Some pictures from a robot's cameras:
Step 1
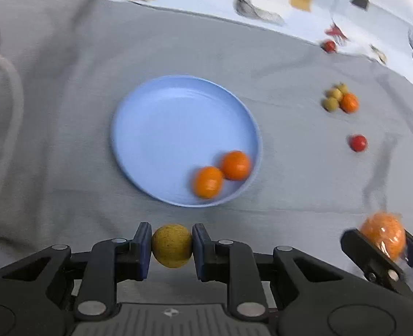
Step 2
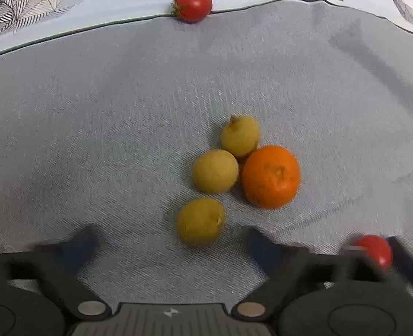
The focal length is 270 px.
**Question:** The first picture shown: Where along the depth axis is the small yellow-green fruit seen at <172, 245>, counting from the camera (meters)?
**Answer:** About 0.134 meters from the camera.

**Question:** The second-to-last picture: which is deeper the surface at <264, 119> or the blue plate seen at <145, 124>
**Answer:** The surface at <264, 119> is farther.

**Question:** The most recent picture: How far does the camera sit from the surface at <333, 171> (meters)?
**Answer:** 0.181 meters from the camera.

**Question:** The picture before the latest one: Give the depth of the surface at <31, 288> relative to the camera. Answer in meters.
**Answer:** I'd estimate 0.057 meters.

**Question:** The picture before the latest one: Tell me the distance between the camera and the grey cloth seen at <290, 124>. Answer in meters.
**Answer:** The camera is 0.424 meters from the grey cloth seen at <290, 124>.

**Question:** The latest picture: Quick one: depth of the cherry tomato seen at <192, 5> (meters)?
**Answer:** Somewhere near 0.196 meters.

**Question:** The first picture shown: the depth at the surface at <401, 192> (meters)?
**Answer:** Depth: 0.416 meters.

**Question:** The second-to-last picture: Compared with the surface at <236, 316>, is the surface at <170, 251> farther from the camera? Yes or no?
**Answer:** Yes.

